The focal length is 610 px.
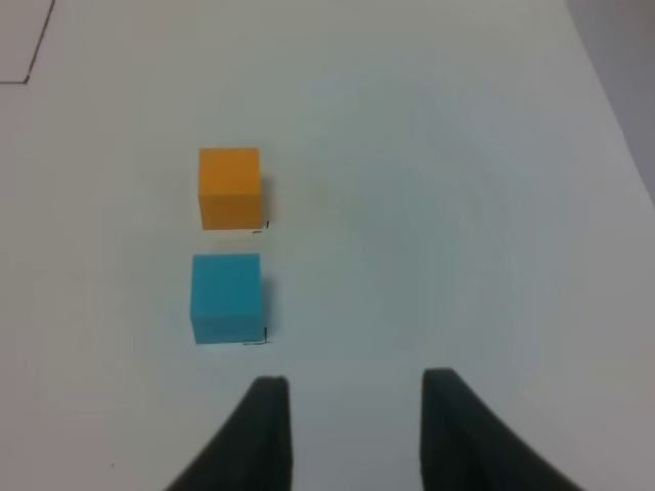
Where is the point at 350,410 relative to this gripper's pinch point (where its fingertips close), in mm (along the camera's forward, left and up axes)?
(240, -10, -63)

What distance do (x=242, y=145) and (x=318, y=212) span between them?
87mm

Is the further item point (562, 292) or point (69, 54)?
point (69, 54)

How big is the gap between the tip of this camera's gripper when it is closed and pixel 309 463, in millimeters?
238

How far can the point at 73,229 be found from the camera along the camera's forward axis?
0.423 meters

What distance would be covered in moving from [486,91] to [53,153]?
0.352 metres

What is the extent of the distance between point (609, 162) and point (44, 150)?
1.416ft

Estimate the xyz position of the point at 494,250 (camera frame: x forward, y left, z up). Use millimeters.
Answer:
(432, -119, 0)

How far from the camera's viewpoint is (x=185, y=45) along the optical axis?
54.2cm

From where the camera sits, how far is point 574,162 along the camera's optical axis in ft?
1.593

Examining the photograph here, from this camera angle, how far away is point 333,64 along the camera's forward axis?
53.9 centimetres

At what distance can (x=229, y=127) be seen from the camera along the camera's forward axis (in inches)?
19.20

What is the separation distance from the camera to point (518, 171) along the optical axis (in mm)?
477

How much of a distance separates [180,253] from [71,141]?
136 millimetres

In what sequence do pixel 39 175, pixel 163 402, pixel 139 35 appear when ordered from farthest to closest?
pixel 139 35
pixel 39 175
pixel 163 402

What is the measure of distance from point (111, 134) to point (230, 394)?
0.234 metres

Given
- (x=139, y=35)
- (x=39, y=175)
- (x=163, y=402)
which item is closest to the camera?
(x=163, y=402)

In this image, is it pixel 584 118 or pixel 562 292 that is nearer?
pixel 562 292

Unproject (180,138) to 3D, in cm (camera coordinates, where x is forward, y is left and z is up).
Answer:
(47.8, 11.2, 8.6)

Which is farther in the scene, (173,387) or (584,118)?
(584,118)

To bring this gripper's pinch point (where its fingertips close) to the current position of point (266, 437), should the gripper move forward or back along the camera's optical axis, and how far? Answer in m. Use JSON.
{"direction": "back", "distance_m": 0.028}

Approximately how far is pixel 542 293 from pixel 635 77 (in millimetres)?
253

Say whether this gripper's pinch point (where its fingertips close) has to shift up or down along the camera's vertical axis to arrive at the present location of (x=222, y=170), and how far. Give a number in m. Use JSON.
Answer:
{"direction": "up", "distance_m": 0.083}

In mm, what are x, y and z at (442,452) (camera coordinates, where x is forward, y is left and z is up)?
(100, -19, -33)

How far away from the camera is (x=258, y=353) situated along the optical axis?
37.7 centimetres

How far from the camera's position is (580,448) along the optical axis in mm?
354

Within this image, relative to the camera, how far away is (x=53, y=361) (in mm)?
367
